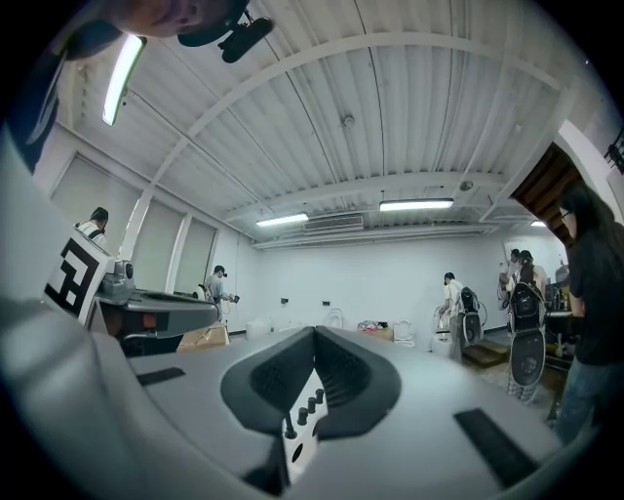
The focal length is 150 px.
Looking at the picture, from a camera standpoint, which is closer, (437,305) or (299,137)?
(299,137)

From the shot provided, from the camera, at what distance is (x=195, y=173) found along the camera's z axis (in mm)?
2028

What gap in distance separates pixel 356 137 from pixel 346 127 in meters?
0.185

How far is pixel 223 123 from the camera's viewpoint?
130.4 cm

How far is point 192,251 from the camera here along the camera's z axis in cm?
292.1

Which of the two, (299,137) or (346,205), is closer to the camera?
(299,137)

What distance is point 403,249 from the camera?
3.196m

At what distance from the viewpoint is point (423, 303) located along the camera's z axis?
105.30 inches

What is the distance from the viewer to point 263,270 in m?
4.569

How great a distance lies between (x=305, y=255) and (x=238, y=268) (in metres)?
1.996

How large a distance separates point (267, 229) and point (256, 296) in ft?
6.921

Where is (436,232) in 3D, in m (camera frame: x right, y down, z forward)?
(2.765, -0.385, 2.705)

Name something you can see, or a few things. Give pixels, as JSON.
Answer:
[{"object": "knobs", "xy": [302, 415]}]

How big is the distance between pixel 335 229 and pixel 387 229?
3.823ft

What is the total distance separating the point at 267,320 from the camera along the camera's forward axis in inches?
143.72

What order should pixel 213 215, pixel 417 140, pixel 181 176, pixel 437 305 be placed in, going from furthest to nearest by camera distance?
pixel 213 215, pixel 437 305, pixel 181 176, pixel 417 140

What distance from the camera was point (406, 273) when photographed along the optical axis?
9.877 ft

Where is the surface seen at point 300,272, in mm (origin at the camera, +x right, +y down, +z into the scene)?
(-316, 633, 4054)
